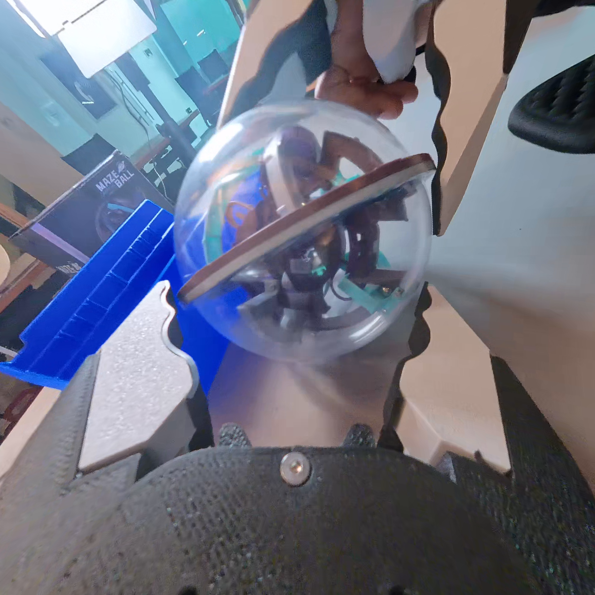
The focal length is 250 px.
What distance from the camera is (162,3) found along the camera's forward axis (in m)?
4.28

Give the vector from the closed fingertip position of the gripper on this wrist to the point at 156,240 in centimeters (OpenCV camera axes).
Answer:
(-22.5, -7.7, 24.6)

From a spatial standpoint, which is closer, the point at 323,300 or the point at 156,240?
the point at 323,300

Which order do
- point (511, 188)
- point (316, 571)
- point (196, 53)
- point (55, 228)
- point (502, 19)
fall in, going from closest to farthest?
1. point (316, 571)
2. point (502, 19)
3. point (511, 188)
4. point (55, 228)
5. point (196, 53)

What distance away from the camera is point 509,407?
0.07m

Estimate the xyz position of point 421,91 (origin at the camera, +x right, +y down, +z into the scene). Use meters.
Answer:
(0.200, -0.333, 0.403)

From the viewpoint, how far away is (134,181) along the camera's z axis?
40.5cm

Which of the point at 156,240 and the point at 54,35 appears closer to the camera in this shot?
the point at 156,240

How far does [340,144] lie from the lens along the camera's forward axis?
10.6 cm

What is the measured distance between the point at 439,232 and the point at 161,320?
0.13 meters

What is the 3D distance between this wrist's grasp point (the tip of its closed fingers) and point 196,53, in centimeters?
649.7

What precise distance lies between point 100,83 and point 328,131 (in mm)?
5832

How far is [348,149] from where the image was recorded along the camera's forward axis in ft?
0.35

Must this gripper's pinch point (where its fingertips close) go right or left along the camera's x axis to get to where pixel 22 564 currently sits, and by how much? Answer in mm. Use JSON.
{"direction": "left", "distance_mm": 46}

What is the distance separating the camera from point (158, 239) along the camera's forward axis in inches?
15.81

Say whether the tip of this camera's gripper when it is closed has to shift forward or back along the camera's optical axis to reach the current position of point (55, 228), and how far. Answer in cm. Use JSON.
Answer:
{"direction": "forward", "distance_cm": 17.6}

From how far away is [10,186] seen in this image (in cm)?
367.7

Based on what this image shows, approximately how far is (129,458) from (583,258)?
9.91 inches

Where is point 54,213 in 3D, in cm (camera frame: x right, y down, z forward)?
(-31.9, -11.1, 32.7)

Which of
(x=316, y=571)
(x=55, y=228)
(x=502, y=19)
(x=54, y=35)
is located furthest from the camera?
(x=54, y=35)

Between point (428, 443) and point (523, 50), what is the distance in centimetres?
52.9

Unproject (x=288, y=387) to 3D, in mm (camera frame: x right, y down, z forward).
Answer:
(-8, 73, 203)

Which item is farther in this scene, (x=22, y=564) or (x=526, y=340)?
(x=526, y=340)

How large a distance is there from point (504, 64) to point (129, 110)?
589.1cm

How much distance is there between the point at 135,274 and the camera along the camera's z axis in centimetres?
36.5

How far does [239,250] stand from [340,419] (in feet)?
0.46

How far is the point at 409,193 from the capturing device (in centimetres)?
10.2
